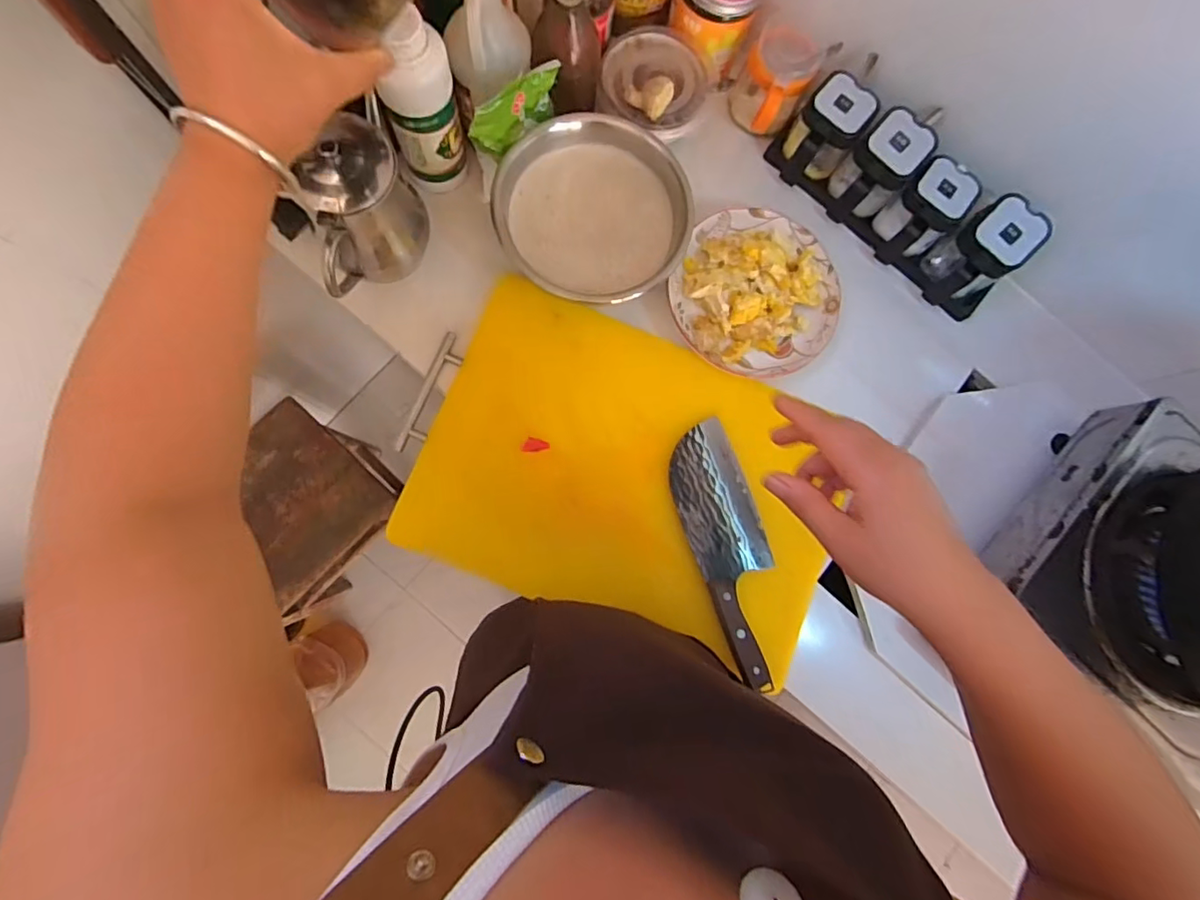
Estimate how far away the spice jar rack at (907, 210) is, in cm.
67.8
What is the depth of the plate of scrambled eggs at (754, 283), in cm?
66.9
